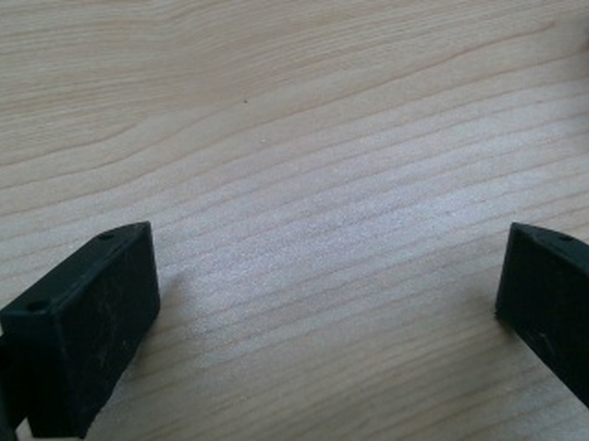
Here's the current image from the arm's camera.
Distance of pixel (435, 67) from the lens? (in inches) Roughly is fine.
Maybe 6 in.

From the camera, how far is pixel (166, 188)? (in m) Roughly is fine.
I'd say 0.12 m.

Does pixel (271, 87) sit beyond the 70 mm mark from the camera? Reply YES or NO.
YES.

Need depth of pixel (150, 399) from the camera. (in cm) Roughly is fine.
Its depth is about 9 cm.

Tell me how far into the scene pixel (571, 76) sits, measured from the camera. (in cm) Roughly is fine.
Roughly 14 cm from the viewpoint.

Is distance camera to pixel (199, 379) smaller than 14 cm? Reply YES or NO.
YES.

